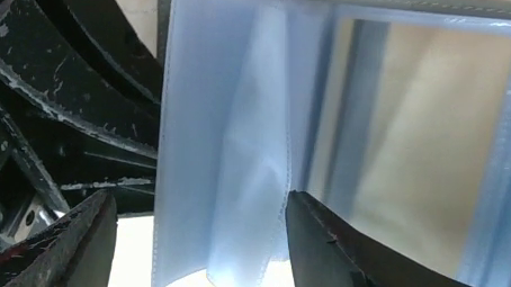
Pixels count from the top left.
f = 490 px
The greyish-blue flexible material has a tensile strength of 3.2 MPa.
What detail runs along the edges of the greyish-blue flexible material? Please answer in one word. Stitching
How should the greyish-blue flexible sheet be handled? Grip it gently and avoid tearing.
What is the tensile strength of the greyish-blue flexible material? The tensile strength of the material is 3.2 MPa.
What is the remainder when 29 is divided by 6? The remainder is 5.
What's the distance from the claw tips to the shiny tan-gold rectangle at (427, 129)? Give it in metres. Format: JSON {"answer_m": 0.074}
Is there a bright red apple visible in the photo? No, there is not.
